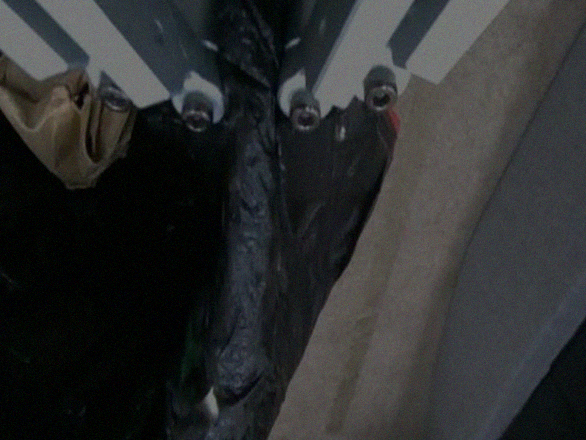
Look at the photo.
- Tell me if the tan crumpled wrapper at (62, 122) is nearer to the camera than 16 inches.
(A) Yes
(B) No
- A
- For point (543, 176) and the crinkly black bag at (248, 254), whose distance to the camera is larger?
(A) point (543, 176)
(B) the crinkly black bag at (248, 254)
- A
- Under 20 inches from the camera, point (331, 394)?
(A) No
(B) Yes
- A
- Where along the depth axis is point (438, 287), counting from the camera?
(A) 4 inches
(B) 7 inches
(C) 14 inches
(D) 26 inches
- D
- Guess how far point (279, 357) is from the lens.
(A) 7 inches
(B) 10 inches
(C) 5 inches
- C
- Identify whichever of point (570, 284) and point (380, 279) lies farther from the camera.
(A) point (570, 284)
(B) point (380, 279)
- B
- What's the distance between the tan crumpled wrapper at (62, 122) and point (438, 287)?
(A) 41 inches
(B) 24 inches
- B
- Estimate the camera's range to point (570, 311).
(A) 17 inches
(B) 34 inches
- A
